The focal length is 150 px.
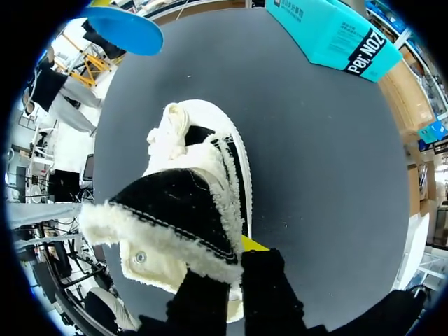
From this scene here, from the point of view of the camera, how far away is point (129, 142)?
7.53 inches

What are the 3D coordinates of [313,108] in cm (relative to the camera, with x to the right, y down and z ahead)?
(12.0, -10.4, 18.0)

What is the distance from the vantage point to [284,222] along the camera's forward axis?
16.9 cm

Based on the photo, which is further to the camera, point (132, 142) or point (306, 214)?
point (132, 142)

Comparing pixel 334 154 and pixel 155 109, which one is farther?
pixel 155 109

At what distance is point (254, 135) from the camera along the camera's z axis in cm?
18.0

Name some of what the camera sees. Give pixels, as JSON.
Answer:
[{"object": "raised tongue", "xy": [178, 203]}, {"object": "teal box", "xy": [328, 31]}]

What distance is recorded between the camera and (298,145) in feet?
0.58

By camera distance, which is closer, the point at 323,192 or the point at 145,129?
the point at 323,192

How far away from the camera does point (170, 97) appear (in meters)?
0.19

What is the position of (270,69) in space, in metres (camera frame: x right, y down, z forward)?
(0.062, -0.180, 0.189)

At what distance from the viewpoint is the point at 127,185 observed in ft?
0.61

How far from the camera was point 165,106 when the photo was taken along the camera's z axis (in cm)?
19.2

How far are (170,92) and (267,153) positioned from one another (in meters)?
0.18

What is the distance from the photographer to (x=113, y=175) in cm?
18.9

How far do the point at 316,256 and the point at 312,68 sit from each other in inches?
12.45

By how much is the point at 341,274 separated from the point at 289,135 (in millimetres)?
241

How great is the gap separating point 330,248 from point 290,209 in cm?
9.5
